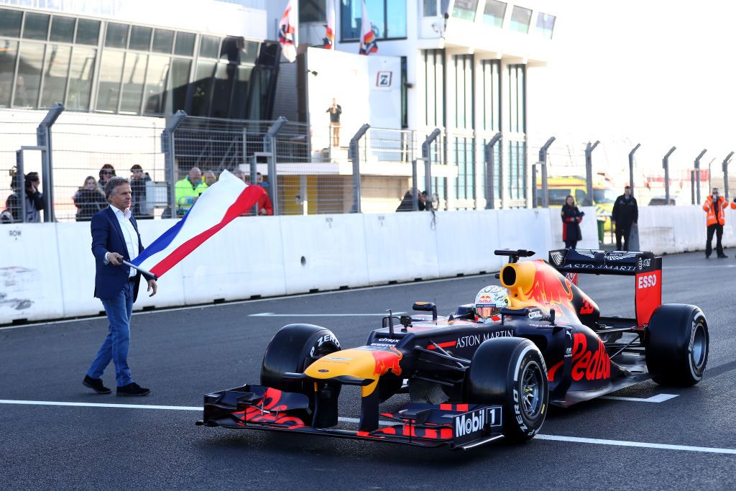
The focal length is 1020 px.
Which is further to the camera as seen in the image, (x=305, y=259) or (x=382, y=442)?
(x=305, y=259)

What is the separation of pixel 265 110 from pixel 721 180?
18.0 metres

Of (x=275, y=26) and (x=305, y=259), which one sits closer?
(x=305, y=259)

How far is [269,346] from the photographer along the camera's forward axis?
673 cm

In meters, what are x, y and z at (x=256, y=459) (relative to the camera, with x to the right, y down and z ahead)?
(-0.64, 1.22, 5.82)

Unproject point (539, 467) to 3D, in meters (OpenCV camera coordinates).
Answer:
(0.93, 1.21, 5.55)

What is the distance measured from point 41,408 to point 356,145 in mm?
10763

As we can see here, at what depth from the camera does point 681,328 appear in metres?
7.75

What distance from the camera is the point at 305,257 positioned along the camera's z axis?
16406mm

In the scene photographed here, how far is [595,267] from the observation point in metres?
8.70

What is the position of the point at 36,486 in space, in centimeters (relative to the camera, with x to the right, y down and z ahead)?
(-174, 126, 536)

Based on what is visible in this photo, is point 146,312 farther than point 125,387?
Yes

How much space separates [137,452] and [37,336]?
613 cm

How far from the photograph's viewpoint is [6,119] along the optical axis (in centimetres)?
2852

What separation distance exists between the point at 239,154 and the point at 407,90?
89.0 feet

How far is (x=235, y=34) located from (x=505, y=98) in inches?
695

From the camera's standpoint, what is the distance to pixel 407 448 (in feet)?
19.8

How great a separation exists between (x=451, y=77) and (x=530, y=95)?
7643 millimetres

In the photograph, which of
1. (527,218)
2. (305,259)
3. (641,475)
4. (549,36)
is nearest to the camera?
(641,475)

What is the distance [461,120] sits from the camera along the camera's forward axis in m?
46.5

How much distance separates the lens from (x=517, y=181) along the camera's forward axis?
72.7ft

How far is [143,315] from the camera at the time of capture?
13.5 metres

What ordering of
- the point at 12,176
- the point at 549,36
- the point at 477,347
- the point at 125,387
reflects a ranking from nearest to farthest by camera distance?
the point at 477,347
the point at 125,387
the point at 12,176
the point at 549,36
